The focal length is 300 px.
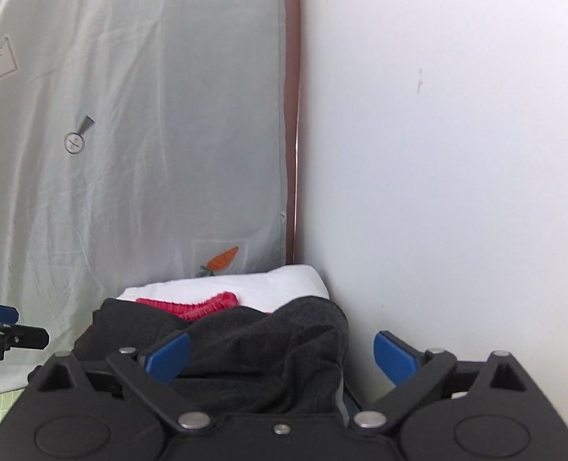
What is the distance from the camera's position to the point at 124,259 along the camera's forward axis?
0.392 m

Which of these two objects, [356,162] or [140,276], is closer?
[356,162]

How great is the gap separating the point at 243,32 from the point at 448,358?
1.193 feet

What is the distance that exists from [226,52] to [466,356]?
406 millimetres

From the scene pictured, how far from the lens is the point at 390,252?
291 millimetres

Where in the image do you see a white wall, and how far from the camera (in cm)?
[439, 182], 21.2 cm

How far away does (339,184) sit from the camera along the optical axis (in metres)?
0.344

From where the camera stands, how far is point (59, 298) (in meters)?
0.389

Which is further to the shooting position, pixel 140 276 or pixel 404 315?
pixel 140 276

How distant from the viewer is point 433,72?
0.590ft

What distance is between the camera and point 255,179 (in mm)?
408

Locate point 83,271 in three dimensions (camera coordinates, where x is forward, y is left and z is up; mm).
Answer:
(379, 305, -55)

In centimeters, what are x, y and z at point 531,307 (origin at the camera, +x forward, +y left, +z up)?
(15.3, -17.5, -4.9)

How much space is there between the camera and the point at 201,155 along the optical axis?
1.186ft

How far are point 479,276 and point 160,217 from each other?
1.217 feet

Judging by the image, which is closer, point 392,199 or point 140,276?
point 392,199

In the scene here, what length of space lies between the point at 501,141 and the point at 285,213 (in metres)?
0.335

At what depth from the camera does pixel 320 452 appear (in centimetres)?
4.4
